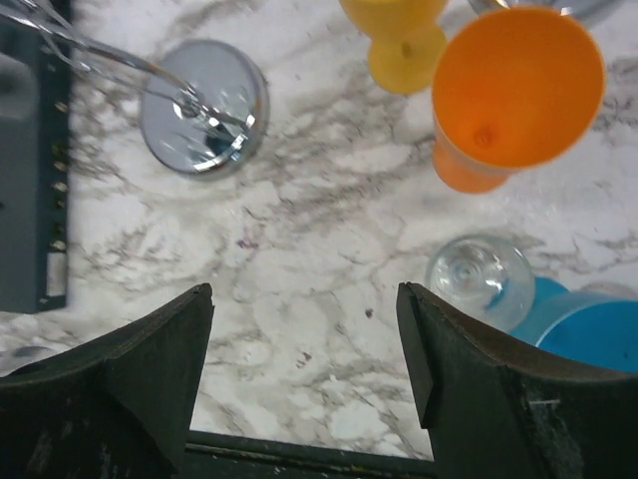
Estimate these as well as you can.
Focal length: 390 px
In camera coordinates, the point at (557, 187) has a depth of 34.1 cm.
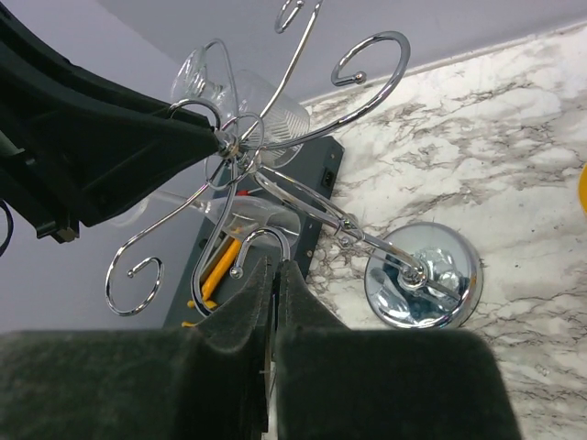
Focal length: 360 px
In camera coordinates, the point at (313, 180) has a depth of 59.4 cm.
